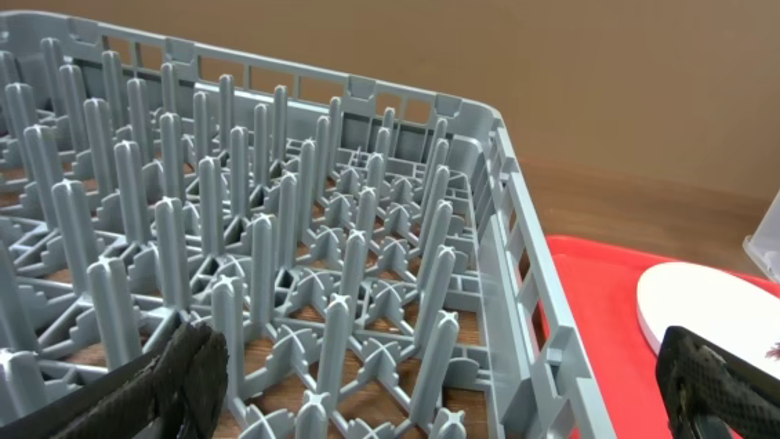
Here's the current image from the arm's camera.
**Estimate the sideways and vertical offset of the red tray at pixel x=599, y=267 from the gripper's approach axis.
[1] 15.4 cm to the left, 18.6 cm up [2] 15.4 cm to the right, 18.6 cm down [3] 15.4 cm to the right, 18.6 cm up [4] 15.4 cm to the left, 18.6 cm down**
[2] 15.4 cm to the right, 18.6 cm down

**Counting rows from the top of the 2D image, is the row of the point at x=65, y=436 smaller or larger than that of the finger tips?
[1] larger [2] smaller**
[1] larger

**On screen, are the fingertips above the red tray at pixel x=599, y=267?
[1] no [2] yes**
[1] no

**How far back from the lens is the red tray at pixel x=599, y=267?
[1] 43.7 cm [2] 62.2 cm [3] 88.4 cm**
[1] 43.7 cm

